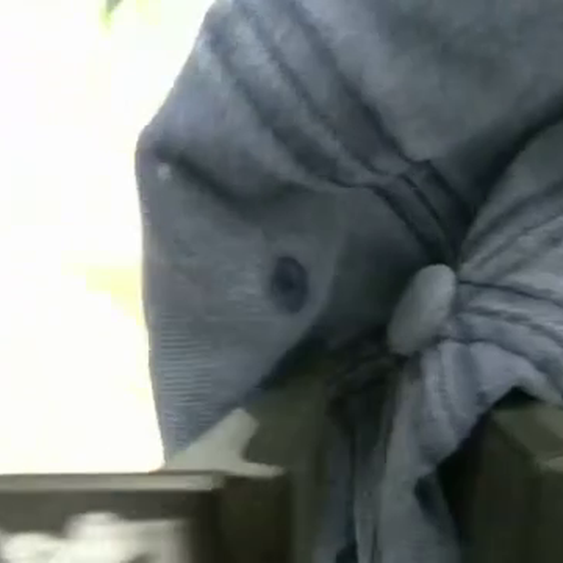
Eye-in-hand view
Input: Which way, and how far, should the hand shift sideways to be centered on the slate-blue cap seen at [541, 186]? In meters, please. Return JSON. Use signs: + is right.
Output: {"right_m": 0.027}
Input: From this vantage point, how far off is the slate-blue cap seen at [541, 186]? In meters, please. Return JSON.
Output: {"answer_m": 0.091}
